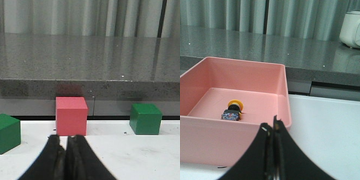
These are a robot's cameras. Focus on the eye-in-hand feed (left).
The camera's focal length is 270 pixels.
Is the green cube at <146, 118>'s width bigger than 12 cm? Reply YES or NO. NO
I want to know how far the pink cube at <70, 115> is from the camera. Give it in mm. 514 mm
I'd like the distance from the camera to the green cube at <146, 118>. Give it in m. 0.536 m
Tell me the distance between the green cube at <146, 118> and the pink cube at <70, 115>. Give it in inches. 6.0 in
